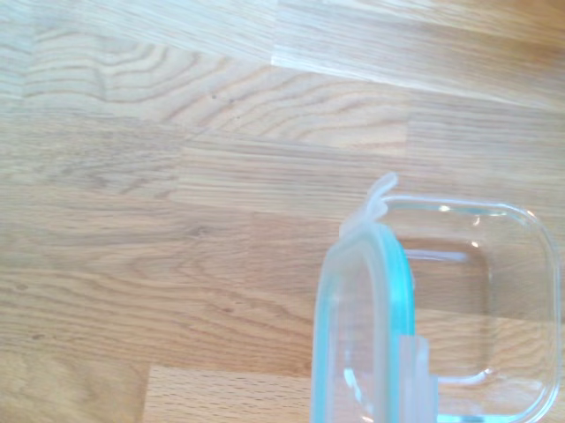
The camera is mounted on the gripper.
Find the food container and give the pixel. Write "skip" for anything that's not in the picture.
x=478, y=294
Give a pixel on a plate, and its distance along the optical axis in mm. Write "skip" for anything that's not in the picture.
skip
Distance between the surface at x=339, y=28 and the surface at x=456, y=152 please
119 mm
